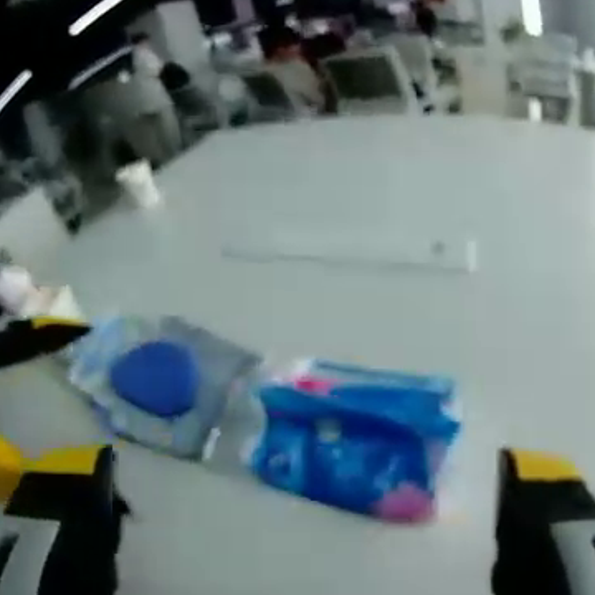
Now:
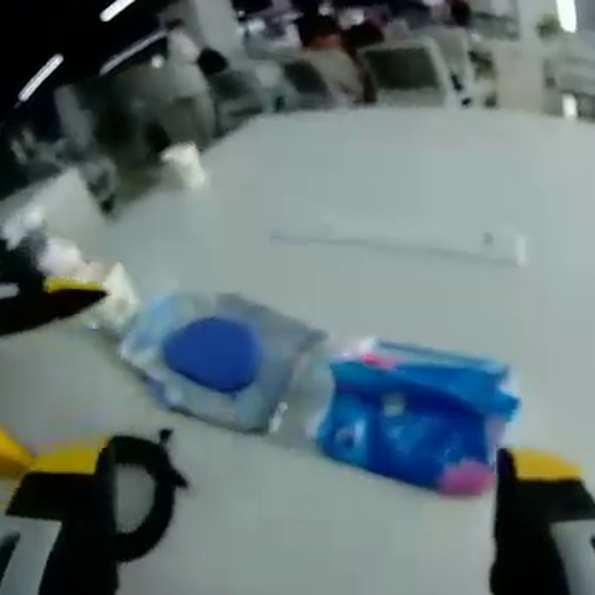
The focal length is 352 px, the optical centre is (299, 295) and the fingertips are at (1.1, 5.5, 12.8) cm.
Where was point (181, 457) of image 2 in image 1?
[125, 484]
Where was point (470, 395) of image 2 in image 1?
[409, 418]
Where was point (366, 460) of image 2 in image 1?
[303, 487]
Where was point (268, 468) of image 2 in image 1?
[207, 495]
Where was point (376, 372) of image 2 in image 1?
[305, 398]
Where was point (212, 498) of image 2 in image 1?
[157, 524]
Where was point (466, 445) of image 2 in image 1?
[408, 469]
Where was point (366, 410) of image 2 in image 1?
[300, 436]
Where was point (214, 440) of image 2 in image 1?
[155, 466]
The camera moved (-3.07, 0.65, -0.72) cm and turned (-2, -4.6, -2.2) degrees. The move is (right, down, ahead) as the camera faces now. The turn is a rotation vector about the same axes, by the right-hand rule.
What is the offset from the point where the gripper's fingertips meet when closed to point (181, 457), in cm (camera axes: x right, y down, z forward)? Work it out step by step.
Same point in image 1: (125, 484)
Lens distortion: too large to triangulate
Depth ≈ 25.2 cm
Right of the camera ≈ -9.5 cm
Down from the camera ≈ 13.2 cm
From the fingertips = (right, down, depth) - fingertips = (-9.5, 13.2, 25.2) - (1.1, 5.5, 12.8) = (-10.6, 7.7, 12.4) cm
Would the fingertips close on that exact spot? no
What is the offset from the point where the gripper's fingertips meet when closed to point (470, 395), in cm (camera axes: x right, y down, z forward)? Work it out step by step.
Same point in image 1: (409, 418)
Lens distortion: too large to triangulate
Depth ≈ 20.0 cm
Right of the camera ≈ 11.0 cm
Down from the camera ≈ 6.5 cm
From the fingertips = (right, down, depth) - fingertips = (11.0, 6.5, 20.0) - (1.1, 5.5, 12.8) = (9.9, 1.0, 7.2) cm
Would the fingertips close on that exact spot? no
